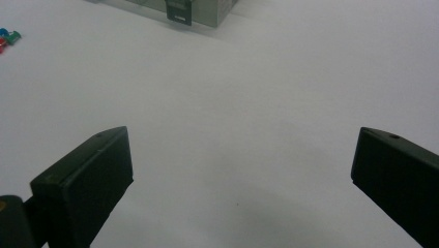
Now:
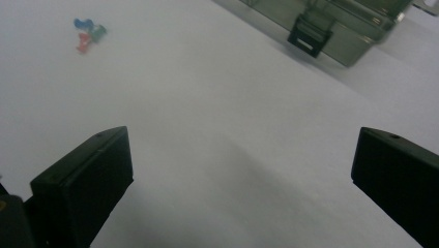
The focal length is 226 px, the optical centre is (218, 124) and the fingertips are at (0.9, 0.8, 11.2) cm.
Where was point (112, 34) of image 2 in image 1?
[27, 38]
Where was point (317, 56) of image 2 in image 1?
[191, 24]
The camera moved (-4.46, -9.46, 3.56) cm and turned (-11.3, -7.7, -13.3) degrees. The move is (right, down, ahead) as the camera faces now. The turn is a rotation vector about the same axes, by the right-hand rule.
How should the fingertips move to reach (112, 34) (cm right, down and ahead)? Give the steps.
Same point in image 1: (27, 38)
Lens distortion: small
Corrected for the turn = (27, 38) rotated by (11.3, 7.7, 13.3) degrees = (85, -47)
Shift in y = -47 - 34 = -81 px
Pixels from centre = -47 - 124 = -171 px
Depth = (focal length * move down - pixels from centre * move ahead) / shift = (226 * (-9.46) - (-171) * 3.56) / (-81) = (-2137.96 - (-608.76)) / (-81) = -1529.2 / (-81) = 18.9 cm
Right of the camera ~ -9.0 cm
Down from the camera ~ -7.6 cm
Offset = (right, down, depth) - fingertips = (-9.0, -7.6, 18.9) - (0.9, 0.8, 11.2) = (-9.9, -8.4, 7.7) cm
Between the fingers? no
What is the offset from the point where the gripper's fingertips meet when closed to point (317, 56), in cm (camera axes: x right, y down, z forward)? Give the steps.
Same point in image 1: (191, 24)
Lens distortion: small
Corrected for the turn = (191, 24) rotated by (11.3, 7.7, 13.3) degrees = (252, -35)
Shift in y = -35 - 56 = -91 px
Pixels from centre = -35 - 124 = -159 px
Depth = (focal length * move down - pixels from centre * move ahead) / shift = (226 * (-9.46) - (-159) * 3.56) / (-91) = (-2137.96 - (-566.04)) / (-91) = -1571.92 / (-91) = 17.3 cm
Right of the camera = (x - centre x) * depth / focal length = (317 - 218) * 17.3 / 226 = 7.6 cm
Down from the camera = (y - centre y) * depth / focal length = (56 - 124) * 17.3 / 226 = -5.2 cm
Offset = (right, down, depth) - fingertips = (7.6, -5.2, 17.3) - (0.9, 0.8, 11.2) = (6.7, -6.0, 6.1) cm
Between the fingers? no
